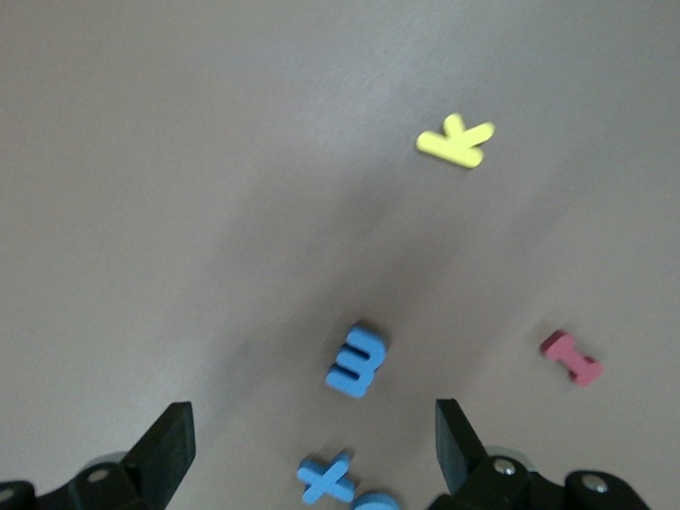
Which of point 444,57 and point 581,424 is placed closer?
point 444,57

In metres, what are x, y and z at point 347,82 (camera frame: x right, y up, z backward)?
(0.003, 0.087, -0.205)

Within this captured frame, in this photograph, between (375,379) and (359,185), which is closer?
(359,185)

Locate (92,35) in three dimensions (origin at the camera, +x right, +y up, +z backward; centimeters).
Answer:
(-12.6, 11.2, -20.6)

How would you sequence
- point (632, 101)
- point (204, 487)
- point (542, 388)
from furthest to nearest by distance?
1. point (204, 487)
2. point (542, 388)
3. point (632, 101)

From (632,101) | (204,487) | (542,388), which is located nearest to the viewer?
(632,101)

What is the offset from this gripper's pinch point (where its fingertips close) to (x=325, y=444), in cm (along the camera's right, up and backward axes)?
(0.1, -5.4, -8.4)

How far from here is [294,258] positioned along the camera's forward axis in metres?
0.225

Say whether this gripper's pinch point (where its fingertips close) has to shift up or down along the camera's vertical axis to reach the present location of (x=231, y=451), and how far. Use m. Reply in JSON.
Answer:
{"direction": "down", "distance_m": 0.060}

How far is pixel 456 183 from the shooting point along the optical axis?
21.2 centimetres

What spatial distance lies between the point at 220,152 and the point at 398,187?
0.312 ft

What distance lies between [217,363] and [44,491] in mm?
152

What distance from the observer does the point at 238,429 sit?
24.9cm

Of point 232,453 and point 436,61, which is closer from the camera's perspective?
point 436,61

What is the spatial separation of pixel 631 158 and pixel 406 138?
0.114 meters

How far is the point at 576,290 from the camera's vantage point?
0.722ft

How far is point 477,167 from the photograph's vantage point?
0.210 meters

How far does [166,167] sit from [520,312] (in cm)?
20.7

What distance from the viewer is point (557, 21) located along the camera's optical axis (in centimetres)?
19.4

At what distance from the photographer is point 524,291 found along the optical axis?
0.727 ft

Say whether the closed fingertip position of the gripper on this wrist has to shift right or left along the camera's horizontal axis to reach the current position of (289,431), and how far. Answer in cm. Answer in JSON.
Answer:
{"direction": "left", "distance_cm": 2.1}

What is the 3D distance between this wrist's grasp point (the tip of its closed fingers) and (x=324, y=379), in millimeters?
76

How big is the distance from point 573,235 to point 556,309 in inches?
1.63

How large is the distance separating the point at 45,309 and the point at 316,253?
164mm

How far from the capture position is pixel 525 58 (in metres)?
0.198

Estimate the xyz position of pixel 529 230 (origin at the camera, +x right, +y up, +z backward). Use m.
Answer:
(0.098, 0.014, -0.215)

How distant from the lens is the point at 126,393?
0.247m
